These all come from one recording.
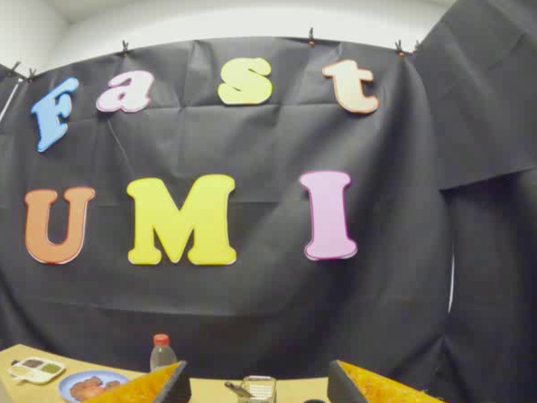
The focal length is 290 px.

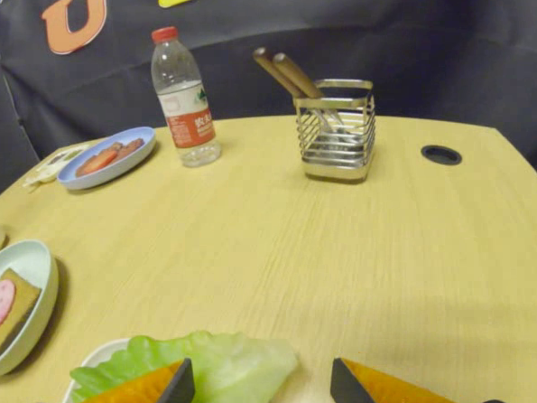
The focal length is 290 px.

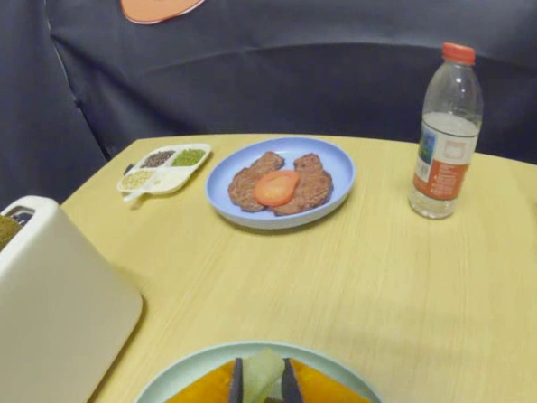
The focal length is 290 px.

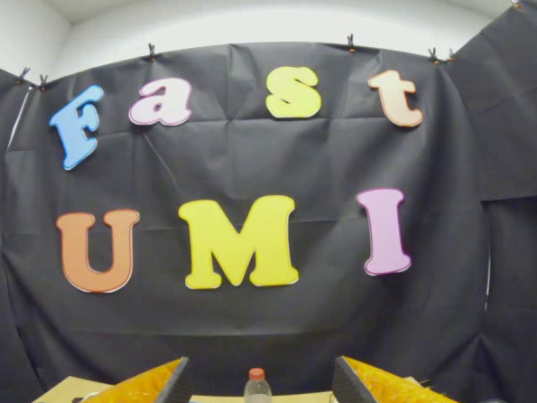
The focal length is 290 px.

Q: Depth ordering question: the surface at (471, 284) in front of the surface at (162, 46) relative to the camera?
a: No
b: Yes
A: b
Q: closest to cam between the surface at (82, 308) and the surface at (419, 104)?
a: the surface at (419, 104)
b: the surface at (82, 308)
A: b
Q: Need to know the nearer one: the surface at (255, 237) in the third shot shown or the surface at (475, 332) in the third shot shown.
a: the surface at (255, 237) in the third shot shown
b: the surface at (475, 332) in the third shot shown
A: b
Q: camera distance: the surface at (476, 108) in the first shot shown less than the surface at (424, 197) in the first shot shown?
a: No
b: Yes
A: b
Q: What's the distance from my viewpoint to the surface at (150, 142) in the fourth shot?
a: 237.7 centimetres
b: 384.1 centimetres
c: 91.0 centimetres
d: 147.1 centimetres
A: c
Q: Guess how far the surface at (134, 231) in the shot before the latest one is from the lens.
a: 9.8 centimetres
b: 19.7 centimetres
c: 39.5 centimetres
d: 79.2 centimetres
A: c
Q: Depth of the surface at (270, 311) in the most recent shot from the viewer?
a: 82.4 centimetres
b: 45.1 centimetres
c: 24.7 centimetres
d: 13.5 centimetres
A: a
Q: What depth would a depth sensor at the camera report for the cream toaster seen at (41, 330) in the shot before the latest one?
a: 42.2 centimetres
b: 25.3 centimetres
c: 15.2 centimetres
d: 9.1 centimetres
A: c
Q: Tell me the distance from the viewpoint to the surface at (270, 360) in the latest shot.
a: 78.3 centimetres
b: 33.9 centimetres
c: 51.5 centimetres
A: a
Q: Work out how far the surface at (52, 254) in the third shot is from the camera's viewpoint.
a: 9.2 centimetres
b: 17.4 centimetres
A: b
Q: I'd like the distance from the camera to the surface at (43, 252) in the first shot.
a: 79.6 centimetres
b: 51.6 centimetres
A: a
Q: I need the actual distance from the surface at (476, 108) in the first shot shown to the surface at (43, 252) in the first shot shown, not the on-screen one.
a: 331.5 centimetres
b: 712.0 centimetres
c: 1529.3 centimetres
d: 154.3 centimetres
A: d
